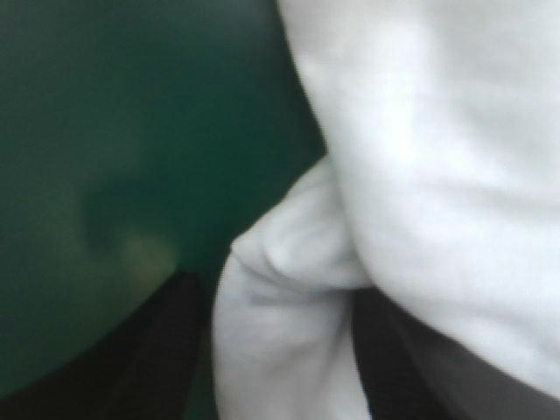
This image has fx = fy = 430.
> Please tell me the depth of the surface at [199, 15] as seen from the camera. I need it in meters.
Roughly 0.089 meters
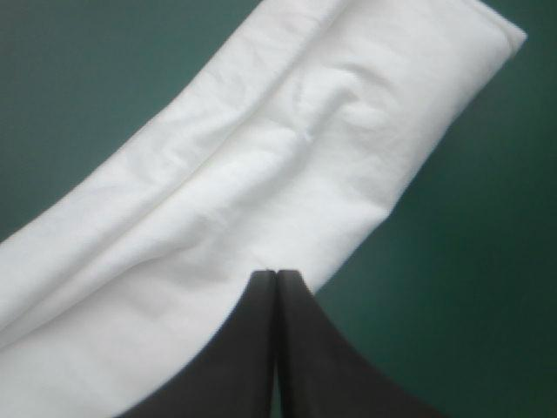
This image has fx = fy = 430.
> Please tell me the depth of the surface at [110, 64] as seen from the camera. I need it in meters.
Roughly 0.220 meters
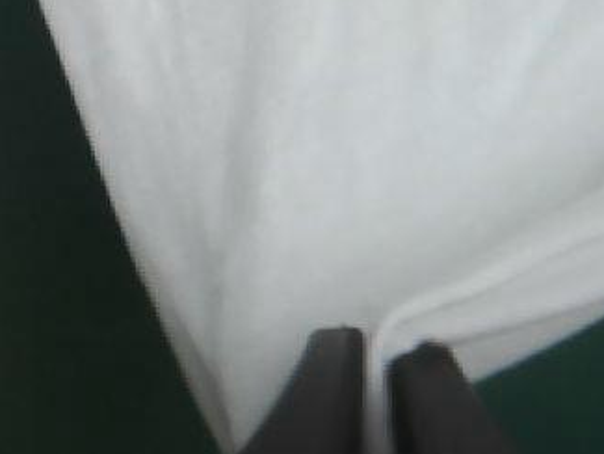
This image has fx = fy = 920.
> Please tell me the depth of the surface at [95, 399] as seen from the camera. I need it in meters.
Roughly 0.218 meters
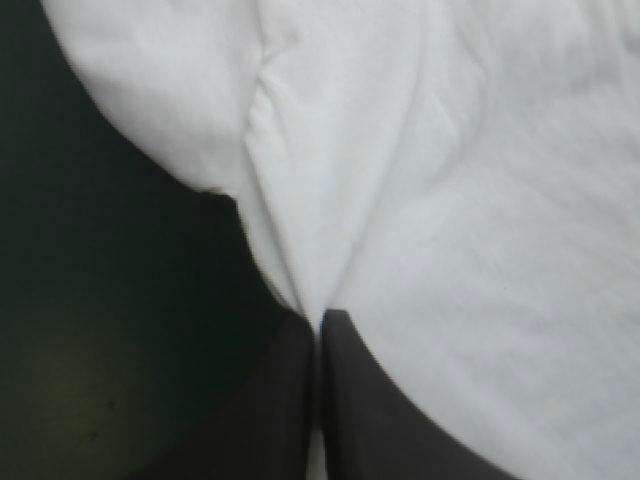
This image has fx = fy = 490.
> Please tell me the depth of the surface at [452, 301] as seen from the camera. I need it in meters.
Roughly 0.203 meters
